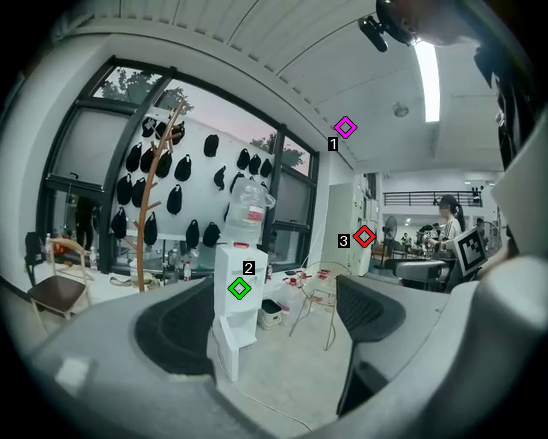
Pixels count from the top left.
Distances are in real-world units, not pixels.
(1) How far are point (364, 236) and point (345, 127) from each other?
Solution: 1.98 meters or so.
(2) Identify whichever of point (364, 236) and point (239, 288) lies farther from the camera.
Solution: Point (364, 236) sits farther back.
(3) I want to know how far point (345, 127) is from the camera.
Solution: It's about 1.88 meters away.
